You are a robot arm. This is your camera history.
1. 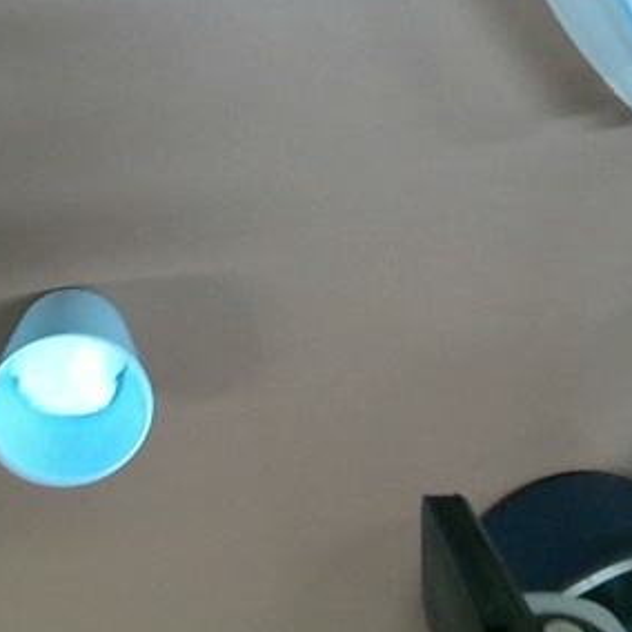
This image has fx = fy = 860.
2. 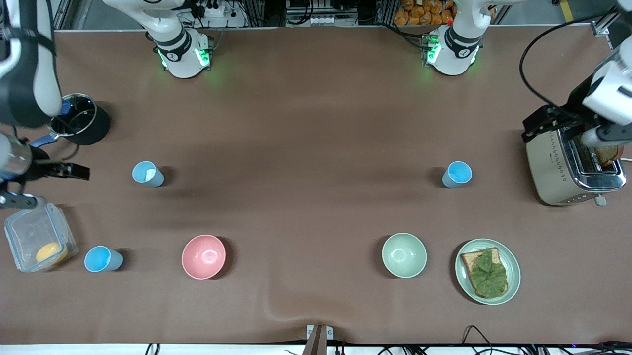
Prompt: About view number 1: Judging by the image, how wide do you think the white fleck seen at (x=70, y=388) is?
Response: 5.4 cm

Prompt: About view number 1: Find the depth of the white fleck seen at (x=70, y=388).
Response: 44.1 cm

